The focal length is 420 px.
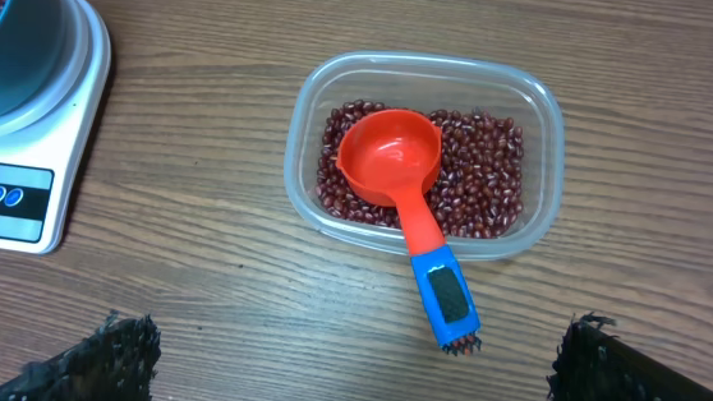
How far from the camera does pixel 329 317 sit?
29.3 centimetres

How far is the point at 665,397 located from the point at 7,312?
0.40 meters

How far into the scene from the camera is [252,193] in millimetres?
319

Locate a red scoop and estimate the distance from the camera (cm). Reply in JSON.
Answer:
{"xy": [391, 160], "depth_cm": 27.8}

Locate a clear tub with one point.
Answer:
(543,105)

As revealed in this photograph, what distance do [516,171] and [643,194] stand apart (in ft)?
0.35

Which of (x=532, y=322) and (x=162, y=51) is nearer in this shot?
(x=532, y=322)

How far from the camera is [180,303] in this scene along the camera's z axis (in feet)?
1.00

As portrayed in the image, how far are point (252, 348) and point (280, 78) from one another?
20.9 centimetres

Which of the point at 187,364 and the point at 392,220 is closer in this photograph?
the point at 392,220

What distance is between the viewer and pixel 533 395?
0.892 ft

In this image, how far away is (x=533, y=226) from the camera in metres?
0.23

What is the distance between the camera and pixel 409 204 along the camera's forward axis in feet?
0.75

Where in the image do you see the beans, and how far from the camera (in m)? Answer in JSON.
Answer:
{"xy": [487, 185], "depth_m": 0.271}

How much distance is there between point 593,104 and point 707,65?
9.6 centimetres

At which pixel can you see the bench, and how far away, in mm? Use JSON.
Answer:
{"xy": [214, 257], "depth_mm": 310}

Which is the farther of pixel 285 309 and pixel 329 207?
pixel 285 309

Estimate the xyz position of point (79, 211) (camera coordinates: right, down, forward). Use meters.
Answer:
(-0.217, 0.008, 0.326)

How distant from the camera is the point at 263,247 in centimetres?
30.9

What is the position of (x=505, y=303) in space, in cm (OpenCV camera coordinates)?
(10.3, 7.1, 28.6)

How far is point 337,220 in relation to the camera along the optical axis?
23.3 centimetres
